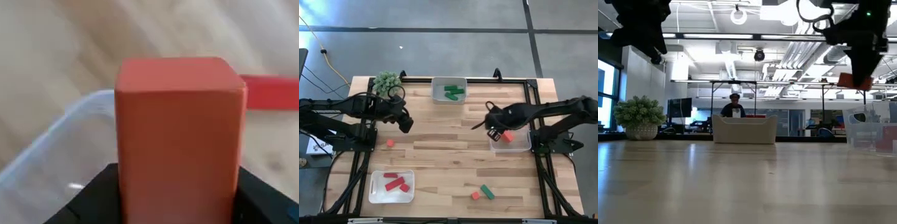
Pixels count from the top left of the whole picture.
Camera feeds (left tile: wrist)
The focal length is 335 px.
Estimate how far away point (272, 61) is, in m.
0.267
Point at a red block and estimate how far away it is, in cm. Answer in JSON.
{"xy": [282, 94], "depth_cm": 25.6}
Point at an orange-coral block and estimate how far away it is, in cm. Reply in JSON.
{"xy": [180, 160], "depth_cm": 7.9}
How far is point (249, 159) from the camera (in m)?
0.268
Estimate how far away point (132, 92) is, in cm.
7.3
